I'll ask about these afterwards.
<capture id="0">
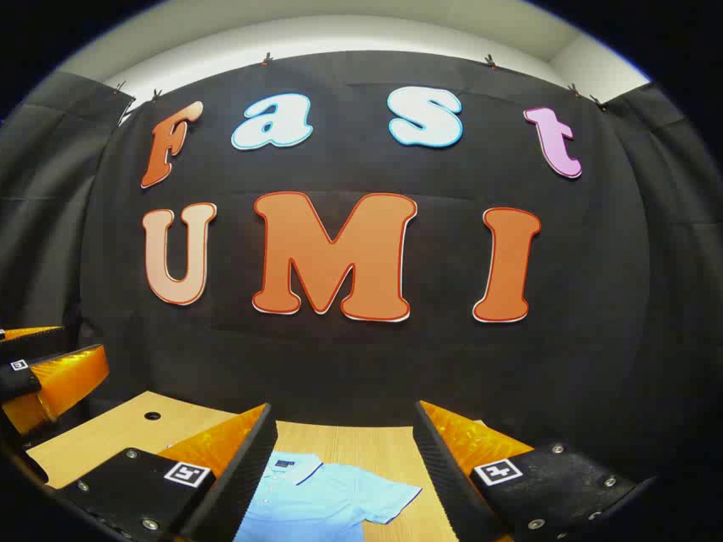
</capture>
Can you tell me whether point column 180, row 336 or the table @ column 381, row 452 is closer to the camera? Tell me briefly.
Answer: The table @ column 381, row 452 is in front.
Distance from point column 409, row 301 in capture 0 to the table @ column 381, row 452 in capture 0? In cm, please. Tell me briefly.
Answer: About 41.9 centimetres apart.
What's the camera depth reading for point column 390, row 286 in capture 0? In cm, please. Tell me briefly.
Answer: The depth is 57.7 centimetres.
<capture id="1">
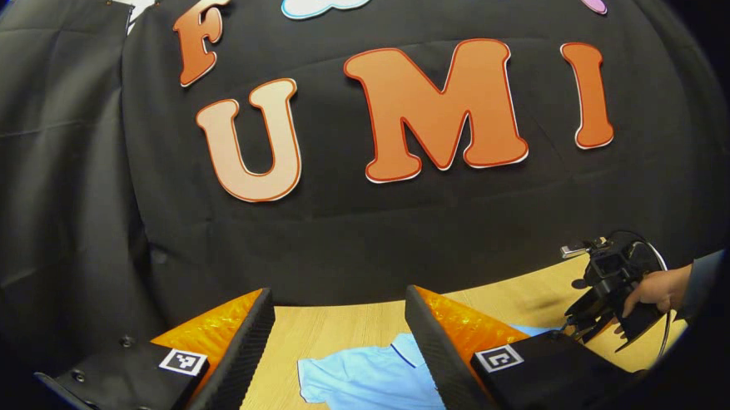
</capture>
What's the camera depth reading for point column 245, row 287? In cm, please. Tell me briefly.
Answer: It's roughly 72.8 centimetres from the lens.
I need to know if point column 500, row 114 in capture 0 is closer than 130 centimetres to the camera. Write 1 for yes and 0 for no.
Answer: 1
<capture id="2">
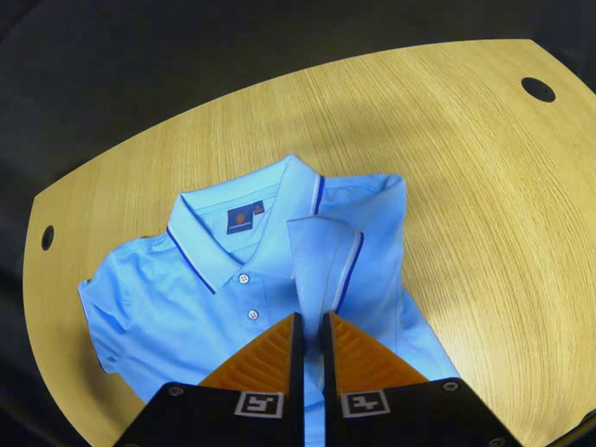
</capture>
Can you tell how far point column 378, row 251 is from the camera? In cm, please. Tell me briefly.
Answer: 20.0 centimetres or so.
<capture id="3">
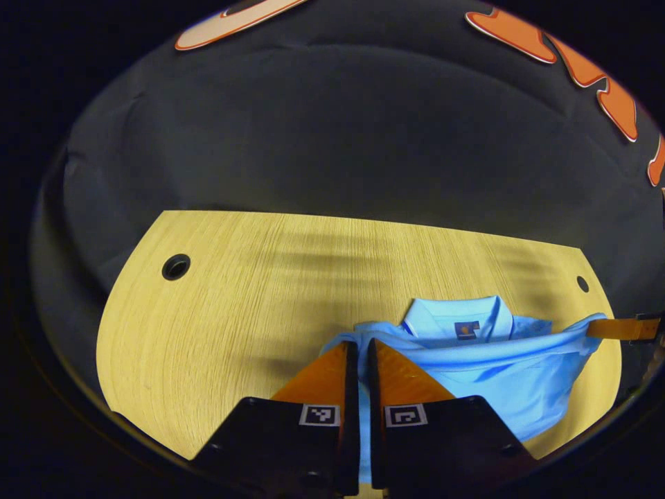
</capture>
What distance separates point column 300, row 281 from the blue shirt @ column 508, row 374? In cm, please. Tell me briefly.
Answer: The distance is about 32.0 centimetres.
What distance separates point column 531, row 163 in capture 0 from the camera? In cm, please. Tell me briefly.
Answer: Looks like 59.7 centimetres.
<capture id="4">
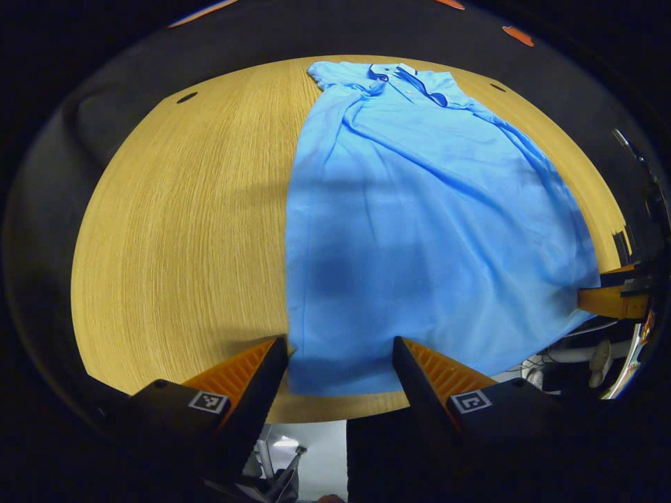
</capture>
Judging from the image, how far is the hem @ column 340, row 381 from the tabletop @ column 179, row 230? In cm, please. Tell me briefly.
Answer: Just about 19.7 centimetres.
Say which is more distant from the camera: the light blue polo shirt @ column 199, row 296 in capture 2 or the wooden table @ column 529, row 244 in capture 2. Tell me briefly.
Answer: The farther one is the light blue polo shirt.
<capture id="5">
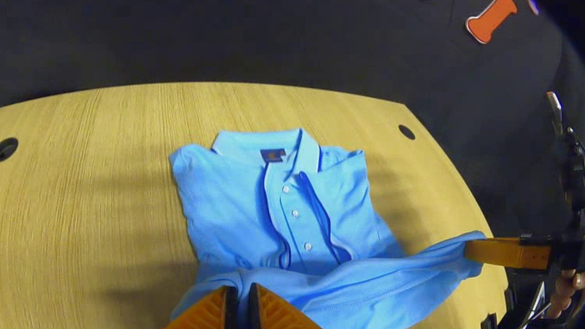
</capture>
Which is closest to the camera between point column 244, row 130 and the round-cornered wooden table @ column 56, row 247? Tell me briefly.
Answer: That would be the round-cornered wooden table @ column 56, row 247.
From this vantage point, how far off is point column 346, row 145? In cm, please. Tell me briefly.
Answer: 47.4 centimetres from the camera.
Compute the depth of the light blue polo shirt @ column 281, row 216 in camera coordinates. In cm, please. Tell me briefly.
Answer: Somewhere near 30.6 centimetres.
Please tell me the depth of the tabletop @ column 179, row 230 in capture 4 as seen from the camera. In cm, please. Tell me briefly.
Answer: Its depth is about 17.1 centimetres.
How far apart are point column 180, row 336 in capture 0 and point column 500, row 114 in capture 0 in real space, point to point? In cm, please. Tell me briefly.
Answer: ~118.3 centimetres
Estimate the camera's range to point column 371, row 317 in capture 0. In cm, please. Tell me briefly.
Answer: I'd estimate 58.2 centimetres.
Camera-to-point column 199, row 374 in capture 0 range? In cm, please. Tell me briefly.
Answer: About 60.1 centimetres.
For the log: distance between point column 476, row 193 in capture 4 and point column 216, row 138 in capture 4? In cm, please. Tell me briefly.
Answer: It comes to 30.0 centimetres.
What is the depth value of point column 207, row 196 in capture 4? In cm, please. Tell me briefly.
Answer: Somewhere near 18.4 centimetres.
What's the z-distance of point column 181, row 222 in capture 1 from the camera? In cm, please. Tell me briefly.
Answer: About 66.5 centimetres.
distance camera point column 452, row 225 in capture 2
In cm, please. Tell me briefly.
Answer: 20.4 centimetres, roughly.
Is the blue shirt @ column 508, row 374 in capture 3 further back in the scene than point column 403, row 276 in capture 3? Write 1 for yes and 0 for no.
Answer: 0
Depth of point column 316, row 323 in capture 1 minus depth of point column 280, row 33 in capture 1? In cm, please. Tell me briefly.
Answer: 17.3 centimetres behind.
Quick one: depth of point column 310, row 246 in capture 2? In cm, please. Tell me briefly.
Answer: Roughly 15.9 centimetres from the viewpoint.
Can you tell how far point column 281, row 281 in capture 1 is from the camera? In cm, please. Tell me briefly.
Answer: Point column 281, row 281 in capture 1 sits about 70.9 centimetres away.
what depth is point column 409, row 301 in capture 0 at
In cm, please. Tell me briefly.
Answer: About 58.3 centimetres.
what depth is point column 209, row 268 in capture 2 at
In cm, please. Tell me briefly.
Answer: 24.4 centimetres from the camera.
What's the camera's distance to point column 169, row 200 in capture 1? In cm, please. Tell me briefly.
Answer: Looks like 64.8 centimetres.
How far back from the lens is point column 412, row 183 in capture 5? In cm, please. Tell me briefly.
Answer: About 47.0 centimetres from the camera.
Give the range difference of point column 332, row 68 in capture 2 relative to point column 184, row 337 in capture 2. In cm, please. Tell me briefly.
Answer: Depth difference is 8.3 centimetres.
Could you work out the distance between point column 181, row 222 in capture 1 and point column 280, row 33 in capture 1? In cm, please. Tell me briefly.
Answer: They're about 66.5 centimetres apart.
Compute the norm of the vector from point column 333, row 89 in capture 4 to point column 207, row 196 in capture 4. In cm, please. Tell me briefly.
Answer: 23.8 centimetres
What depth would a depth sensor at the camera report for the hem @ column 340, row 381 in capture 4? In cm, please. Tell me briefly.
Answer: I'd estimate 12.6 centimetres.
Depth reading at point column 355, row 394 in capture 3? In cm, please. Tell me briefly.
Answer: It's about 8.0 centimetres away.
